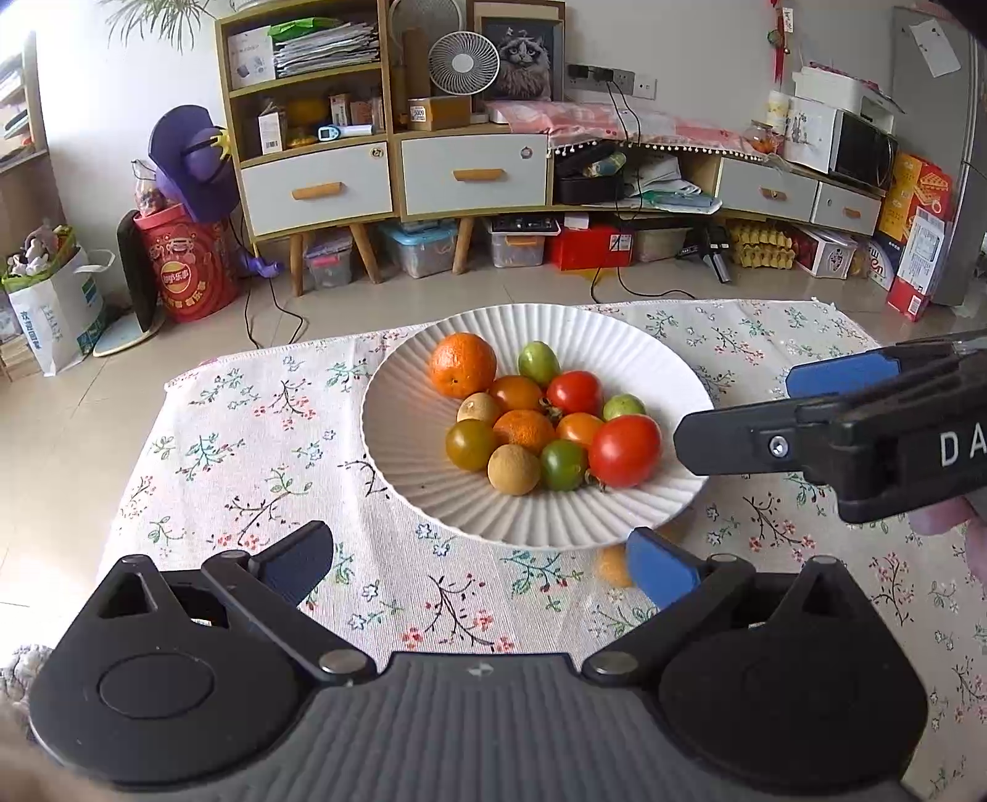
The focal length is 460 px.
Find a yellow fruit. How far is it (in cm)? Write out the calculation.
Pixel: (512, 469)
Opposite edges: (487, 470), (540, 470)
Size in the image = 540 - 487 = 53 px
Real size: about 2.7 cm
Depth = focal length * real size / size in the image = 460 * 2.7 / 53 = 23.4 cm
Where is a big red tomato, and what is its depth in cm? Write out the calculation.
Pixel: (625, 452)
Opposite edges: (625, 415), (625, 487)
Size in the image = 487 - 415 = 72 px
Real size: about 3.6 cm
Depth = focal length * real size / size in the image = 460 * 3.6 / 72 = 23.0 cm
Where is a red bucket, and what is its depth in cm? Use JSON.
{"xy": [197, 282], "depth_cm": 104.6}
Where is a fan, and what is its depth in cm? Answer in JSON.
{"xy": [464, 60], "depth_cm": 88.7}
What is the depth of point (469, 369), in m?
0.27
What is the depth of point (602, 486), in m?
0.23
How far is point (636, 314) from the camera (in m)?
0.41
